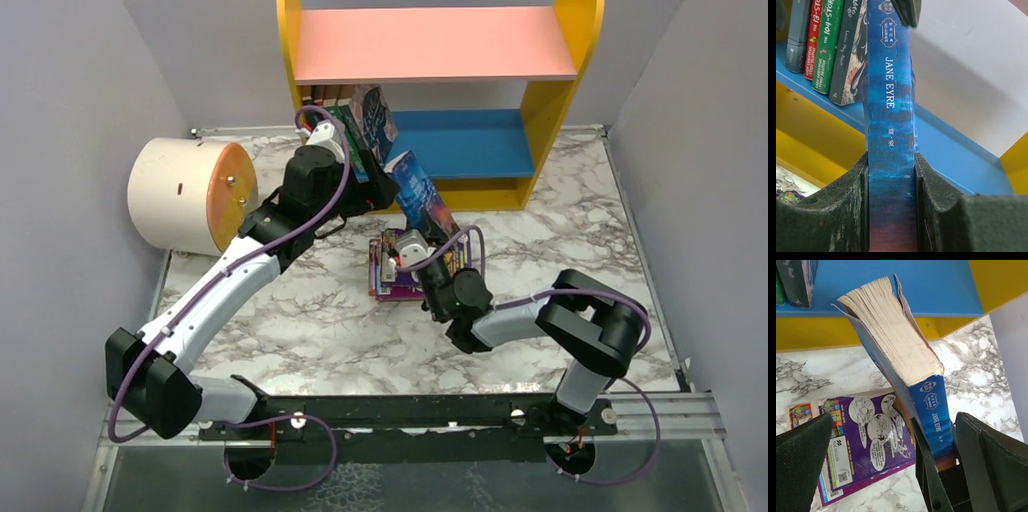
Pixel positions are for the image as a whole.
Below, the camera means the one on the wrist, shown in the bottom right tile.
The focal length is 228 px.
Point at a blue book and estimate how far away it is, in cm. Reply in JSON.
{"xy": [900, 349], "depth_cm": 15.3}
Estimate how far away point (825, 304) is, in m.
0.27
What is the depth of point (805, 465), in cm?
10.7
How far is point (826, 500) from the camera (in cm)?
32.2
